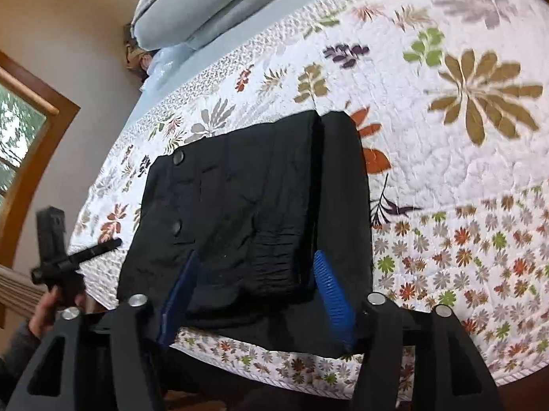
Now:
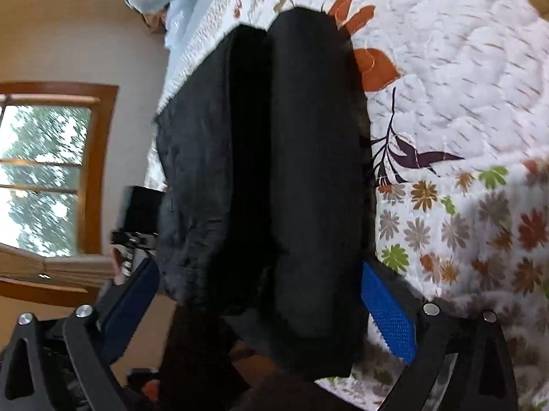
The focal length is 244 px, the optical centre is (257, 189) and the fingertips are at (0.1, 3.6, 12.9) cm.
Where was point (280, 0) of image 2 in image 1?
[301, 94]
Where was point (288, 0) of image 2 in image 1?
[310, 98]
